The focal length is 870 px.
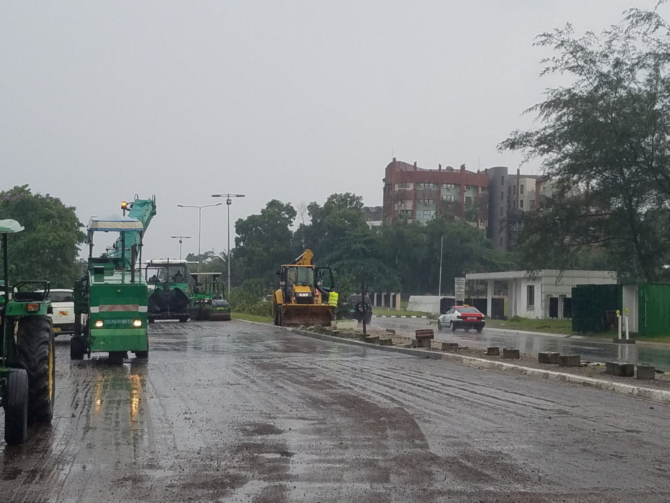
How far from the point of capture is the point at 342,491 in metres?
6.96

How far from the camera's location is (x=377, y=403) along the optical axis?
12.1m

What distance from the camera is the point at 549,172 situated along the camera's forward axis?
42.3 m

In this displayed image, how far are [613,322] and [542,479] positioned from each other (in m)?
31.7

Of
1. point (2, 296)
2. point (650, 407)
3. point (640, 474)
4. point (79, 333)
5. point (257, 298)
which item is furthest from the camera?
point (257, 298)

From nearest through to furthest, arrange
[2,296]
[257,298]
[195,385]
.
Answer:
[2,296], [195,385], [257,298]

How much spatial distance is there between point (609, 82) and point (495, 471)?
35462 mm

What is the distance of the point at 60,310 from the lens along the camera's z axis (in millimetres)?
24656

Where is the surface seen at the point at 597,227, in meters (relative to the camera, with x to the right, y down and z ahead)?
(12.69, -1.16, 42.16)

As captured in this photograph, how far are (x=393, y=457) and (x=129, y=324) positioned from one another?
441 inches

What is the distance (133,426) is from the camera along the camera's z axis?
33.3 ft

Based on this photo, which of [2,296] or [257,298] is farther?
[257,298]

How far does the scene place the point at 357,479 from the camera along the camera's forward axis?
7.38 m

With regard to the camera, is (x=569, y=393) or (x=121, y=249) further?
(x=121, y=249)

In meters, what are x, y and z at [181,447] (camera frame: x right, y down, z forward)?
(-1.54, 1.98, 8.79)

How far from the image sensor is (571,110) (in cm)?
4053

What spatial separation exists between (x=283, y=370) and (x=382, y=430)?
754 centimetres

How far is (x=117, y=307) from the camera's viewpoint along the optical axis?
18.3 metres

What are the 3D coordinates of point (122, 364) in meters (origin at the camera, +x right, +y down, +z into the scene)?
(-4.50, 2.39, 18.48)

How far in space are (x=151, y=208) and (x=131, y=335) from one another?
46.4ft

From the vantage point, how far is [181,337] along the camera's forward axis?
29.4m

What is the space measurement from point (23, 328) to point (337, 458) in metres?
4.20

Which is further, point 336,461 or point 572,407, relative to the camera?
point 572,407
